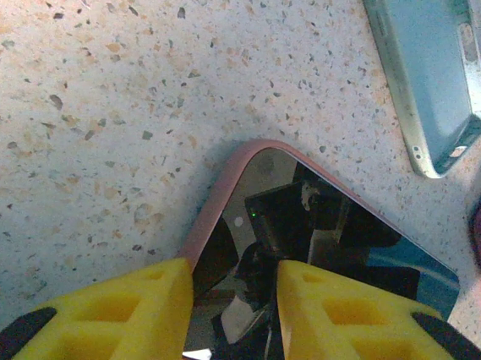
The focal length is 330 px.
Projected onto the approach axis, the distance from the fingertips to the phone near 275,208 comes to 0.9 in.
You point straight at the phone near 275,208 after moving 0.6 in to the right and 0.3 in up.
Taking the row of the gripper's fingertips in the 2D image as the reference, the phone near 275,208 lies above it.
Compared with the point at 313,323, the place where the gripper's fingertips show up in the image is higher.
